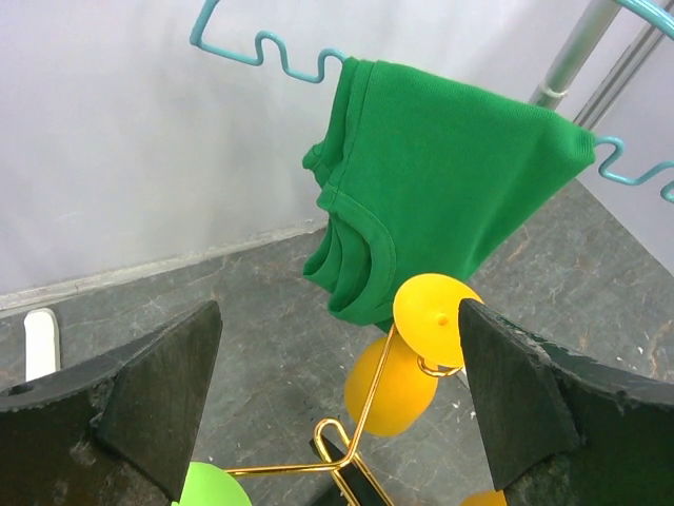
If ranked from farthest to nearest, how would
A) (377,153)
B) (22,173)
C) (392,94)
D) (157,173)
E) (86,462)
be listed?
(157,173)
(22,173)
(377,153)
(392,94)
(86,462)

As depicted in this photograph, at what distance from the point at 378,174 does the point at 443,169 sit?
0.048m

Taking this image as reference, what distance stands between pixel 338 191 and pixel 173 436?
246 millimetres

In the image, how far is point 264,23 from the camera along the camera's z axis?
38.2 centimetres

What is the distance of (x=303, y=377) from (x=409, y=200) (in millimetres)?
309

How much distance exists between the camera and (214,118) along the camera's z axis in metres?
0.438

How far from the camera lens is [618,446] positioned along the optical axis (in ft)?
0.205

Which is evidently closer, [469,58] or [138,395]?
[138,395]

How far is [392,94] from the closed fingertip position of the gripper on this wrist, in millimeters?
174

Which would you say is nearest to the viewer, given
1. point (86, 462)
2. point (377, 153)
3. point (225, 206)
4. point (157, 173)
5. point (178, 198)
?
point (86, 462)

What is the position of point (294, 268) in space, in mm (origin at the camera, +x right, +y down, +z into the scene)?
(-75, 24, 629)

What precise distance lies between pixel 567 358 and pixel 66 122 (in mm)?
446

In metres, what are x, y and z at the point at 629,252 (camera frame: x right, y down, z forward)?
(0.531, 0.000, 0.756)

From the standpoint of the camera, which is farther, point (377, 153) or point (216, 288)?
point (216, 288)

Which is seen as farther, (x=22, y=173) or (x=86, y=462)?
(x=22, y=173)

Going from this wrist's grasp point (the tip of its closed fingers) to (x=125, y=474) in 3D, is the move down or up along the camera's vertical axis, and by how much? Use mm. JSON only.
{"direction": "down", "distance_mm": 27}

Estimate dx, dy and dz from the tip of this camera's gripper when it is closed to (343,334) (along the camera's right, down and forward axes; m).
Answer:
(0.003, 0.096, 0.429)

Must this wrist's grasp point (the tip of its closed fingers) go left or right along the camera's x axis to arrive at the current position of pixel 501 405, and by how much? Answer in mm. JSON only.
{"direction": "right", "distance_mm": 44}

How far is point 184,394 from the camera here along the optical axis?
115 millimetres

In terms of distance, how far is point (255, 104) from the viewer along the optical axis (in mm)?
445

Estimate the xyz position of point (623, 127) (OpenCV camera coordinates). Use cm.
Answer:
(54.1, -24.1, 78.3)

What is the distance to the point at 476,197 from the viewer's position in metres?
0.310

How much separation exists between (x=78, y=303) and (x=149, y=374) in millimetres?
550

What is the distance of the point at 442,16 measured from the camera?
1.513 ft

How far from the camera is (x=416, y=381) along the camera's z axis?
343 mm

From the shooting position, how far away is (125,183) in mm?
460

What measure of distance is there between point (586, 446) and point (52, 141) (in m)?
0.471
